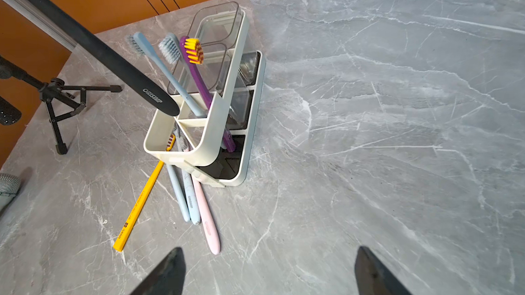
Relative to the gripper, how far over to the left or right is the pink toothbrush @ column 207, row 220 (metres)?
Left: 0.086 metres.
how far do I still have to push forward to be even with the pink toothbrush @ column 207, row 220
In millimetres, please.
162 millimetres.
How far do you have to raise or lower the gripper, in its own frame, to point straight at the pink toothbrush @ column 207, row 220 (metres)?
Down: 0.155 metres.
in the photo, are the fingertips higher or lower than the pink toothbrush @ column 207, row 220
Lower.
